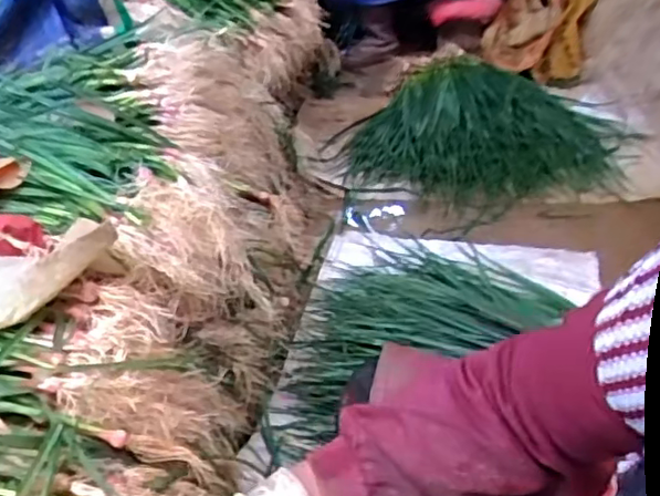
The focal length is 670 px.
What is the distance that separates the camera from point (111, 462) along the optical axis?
62.5cm

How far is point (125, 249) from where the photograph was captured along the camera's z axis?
71.1cm

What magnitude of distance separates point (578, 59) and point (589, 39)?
0.219 feet

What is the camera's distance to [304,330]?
1209 mm

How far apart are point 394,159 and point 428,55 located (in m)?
0.525

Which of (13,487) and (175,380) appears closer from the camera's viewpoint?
(13,487)

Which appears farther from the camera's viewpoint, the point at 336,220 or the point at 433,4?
the point at 433,4

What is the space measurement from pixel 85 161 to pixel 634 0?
1.739 m

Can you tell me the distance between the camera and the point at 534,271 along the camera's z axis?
1.350m

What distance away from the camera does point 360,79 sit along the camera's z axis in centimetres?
224.9

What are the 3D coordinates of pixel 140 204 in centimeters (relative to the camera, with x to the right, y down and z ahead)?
(-21.8, -5.0, 77.1)

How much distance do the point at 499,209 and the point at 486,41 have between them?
3.066ft

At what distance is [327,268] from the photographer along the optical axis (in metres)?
1.356

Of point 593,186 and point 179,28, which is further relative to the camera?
point 593,186

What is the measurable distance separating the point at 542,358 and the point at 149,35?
1.025 m

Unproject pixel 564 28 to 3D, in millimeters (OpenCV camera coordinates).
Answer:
(764, -716, 2183)

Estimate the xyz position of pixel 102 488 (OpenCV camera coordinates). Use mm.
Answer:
(-195, 206, 573)

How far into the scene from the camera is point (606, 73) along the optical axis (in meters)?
1.976

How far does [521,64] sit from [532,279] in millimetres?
1127

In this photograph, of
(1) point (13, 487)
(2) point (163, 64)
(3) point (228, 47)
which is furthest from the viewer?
(3) point (228, 47)

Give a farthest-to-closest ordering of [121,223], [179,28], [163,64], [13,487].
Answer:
[179,28] > [163,64] > [121,223] > [13,487]

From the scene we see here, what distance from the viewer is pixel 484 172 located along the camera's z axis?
157.1cm

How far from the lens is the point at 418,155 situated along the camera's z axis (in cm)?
158.9
